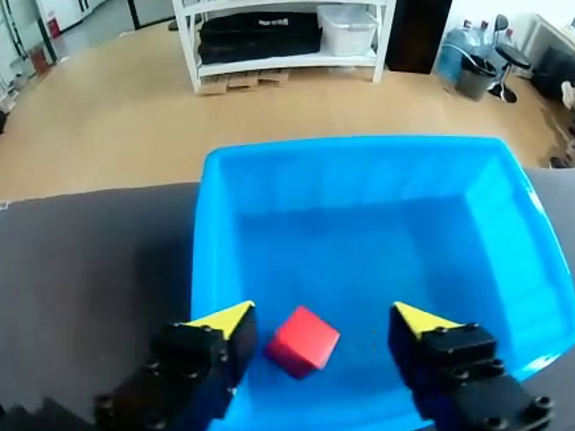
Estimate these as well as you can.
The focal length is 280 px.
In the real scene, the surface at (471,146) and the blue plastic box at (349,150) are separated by 9.4 centimetres, point to point.
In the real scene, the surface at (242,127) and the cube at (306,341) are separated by 131.0 centimetres, point to point.
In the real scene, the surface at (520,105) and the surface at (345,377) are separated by 231.7 centimetres, point to point.
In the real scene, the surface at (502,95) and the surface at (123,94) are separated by 275.0 centimetres, point to point.
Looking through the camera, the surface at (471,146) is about 16.6 centimetres away.
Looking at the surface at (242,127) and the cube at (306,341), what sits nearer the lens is the cube at (306,341).
